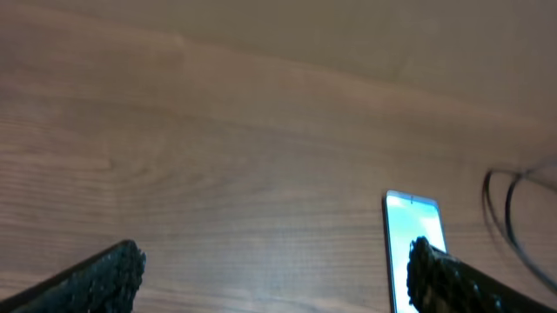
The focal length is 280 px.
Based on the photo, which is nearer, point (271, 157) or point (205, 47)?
point (271, 157)

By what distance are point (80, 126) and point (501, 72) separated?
2.211ft

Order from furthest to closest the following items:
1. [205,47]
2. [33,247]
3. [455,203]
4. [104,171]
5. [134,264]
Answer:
[205,47], [455,203], [104,171], [33,247], [134,264]

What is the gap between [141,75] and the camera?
39.8cm

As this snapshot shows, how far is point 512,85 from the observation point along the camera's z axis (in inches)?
20.86

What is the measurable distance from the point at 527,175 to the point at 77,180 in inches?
24.90

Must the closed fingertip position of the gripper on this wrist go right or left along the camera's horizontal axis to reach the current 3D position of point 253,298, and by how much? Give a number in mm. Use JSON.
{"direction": "left", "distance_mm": 24}

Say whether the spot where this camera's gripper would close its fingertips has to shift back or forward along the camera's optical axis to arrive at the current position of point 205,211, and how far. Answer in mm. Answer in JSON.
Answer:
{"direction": "forward", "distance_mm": 214}

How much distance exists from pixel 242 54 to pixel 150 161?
0.24 metres

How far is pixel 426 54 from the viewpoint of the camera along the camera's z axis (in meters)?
0.48

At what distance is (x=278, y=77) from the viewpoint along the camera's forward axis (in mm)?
453

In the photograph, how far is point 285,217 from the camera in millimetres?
324

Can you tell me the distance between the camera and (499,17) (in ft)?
1.40

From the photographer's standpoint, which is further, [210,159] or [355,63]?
[355,63]

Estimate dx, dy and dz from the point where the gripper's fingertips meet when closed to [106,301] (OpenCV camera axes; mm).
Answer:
(-48, 7, -16)

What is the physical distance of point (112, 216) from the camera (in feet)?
0.94

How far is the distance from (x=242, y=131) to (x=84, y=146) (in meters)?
0.18

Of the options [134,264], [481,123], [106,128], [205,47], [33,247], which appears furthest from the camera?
[481,123]

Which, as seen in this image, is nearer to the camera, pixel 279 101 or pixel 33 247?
pixel 33 247

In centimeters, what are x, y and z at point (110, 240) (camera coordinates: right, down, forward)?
(-16.6, 8.1, 27.4)

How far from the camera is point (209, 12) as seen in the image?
17.21 inches

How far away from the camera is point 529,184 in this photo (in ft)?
1.44

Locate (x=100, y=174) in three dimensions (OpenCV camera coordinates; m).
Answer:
(-0.197, 0.019, 0.308)

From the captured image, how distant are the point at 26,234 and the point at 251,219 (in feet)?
0.70

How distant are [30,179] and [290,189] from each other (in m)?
0.28

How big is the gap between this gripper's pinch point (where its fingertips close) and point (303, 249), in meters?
0.23

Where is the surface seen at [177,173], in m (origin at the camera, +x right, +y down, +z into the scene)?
(-0.118, 0.019, 0.327)
